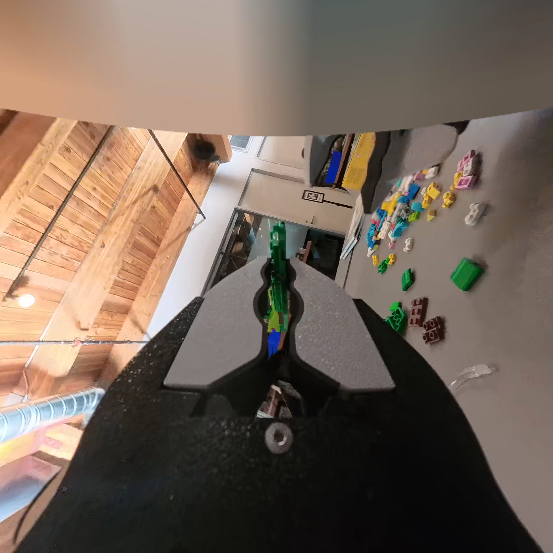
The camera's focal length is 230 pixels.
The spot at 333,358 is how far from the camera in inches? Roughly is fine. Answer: It's roughly 3 inches from the lens.
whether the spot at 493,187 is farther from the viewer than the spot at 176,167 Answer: no
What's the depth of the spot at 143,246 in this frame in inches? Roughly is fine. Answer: Around 151 inches.
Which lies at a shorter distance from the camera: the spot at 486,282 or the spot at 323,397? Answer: The closer one is the spot at 323,397.
